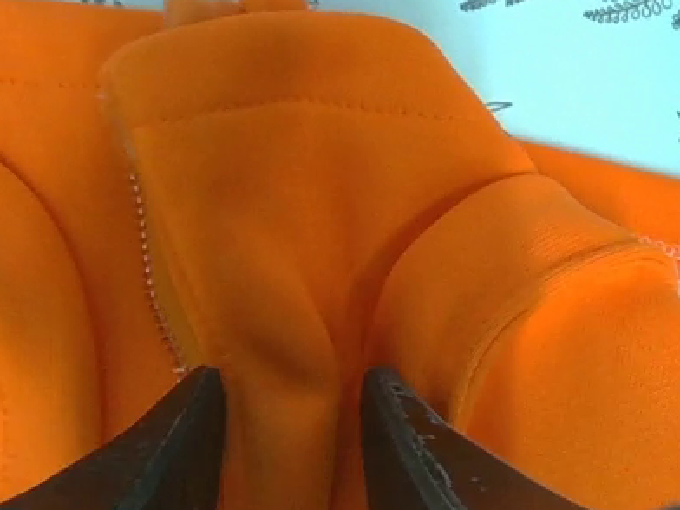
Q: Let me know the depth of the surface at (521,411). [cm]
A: The surface at (521,411) sits about 12.5 cm away.
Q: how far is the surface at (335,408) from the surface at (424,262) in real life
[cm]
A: Just about 3.1 cm.
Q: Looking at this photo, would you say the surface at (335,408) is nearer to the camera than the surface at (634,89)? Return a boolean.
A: True
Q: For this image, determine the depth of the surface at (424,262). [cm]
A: The surface at (424,262) sits about 13.2 cm away.
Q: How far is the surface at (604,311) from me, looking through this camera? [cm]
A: Roughly 12.8 cm.
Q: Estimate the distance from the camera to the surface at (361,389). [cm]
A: Looks like 13.8 cm.
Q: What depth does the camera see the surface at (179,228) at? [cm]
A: It's about 13.3 cm away.
